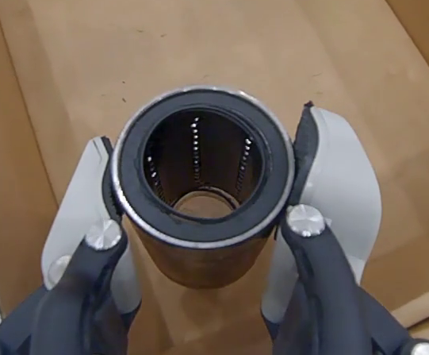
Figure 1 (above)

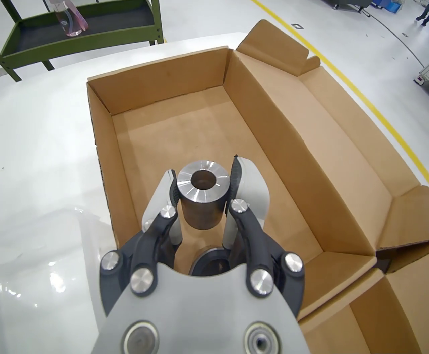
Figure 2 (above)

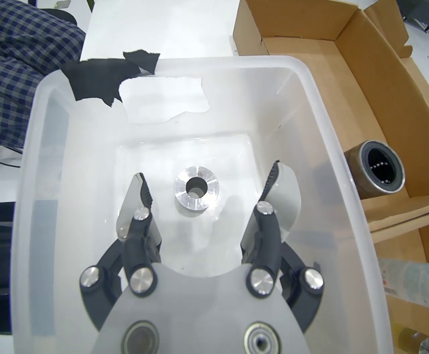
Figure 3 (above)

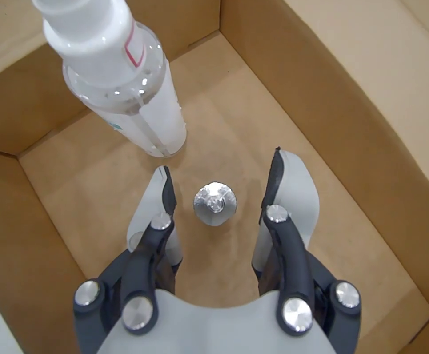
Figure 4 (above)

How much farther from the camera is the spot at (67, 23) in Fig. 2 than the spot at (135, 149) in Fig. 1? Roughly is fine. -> 50 cm
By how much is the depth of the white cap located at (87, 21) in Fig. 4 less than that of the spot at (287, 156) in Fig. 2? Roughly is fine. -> 15 cm
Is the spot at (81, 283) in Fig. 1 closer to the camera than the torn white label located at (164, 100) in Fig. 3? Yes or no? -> yes
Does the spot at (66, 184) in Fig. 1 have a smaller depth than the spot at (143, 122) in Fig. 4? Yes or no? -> no
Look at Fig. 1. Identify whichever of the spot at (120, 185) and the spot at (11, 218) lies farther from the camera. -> the spot at (11, 218)
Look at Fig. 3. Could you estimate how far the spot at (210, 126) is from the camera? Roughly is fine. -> 19 cm
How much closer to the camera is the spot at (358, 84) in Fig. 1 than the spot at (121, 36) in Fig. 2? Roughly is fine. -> 42 cm
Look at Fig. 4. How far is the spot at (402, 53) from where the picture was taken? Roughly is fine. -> 14 cm
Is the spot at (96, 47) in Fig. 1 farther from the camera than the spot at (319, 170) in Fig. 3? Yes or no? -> yes
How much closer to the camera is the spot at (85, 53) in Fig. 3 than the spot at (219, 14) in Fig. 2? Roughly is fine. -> 130 cm
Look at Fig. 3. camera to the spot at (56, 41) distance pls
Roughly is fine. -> 32 cm
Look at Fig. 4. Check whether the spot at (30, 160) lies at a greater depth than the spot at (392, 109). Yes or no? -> yes
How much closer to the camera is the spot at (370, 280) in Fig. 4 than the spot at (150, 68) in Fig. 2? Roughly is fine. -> 6 cm
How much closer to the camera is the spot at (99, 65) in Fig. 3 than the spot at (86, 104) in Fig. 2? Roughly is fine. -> 16 cm
